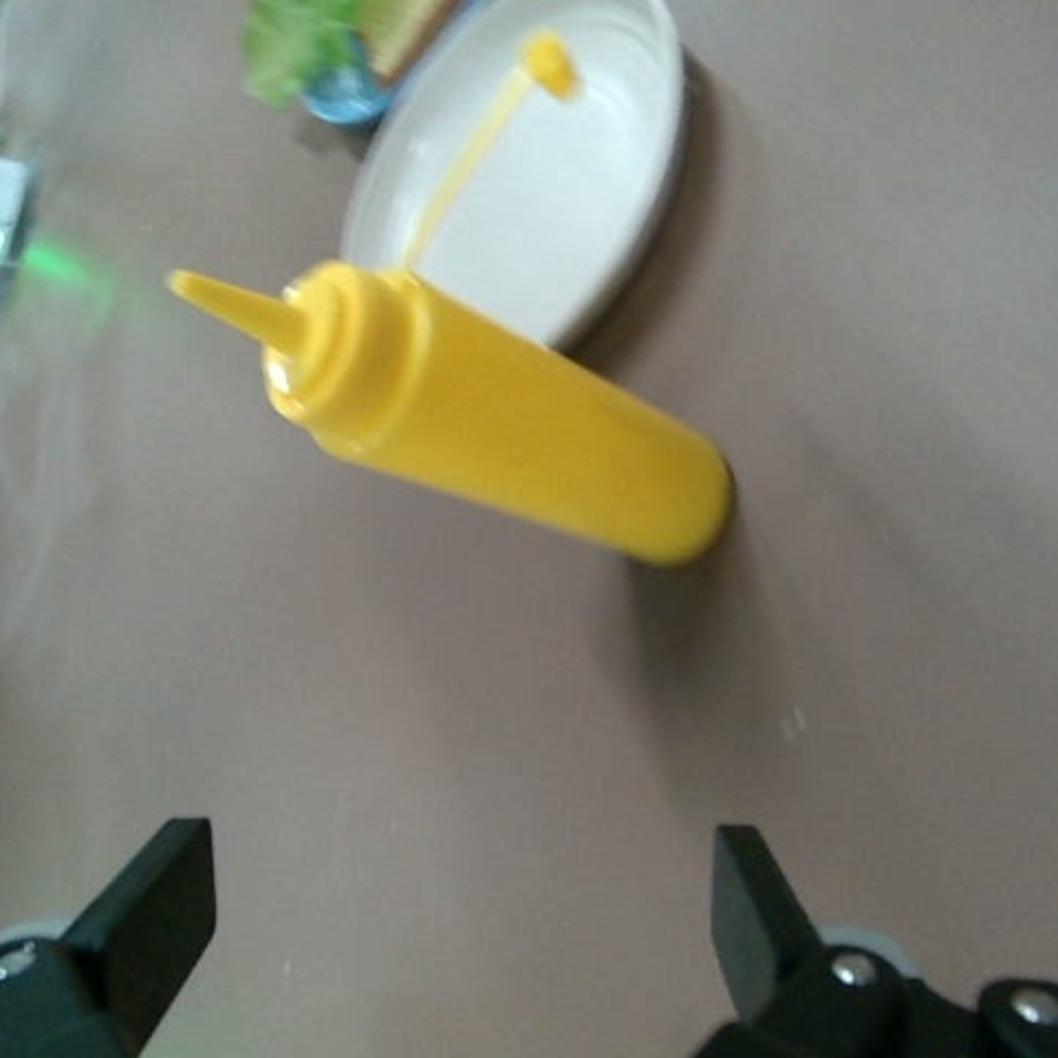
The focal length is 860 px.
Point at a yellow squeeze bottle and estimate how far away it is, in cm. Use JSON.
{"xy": [406, 384], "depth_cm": 18.7}
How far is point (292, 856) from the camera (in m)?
0.40
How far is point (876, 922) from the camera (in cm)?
22.5
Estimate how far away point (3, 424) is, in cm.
86.7
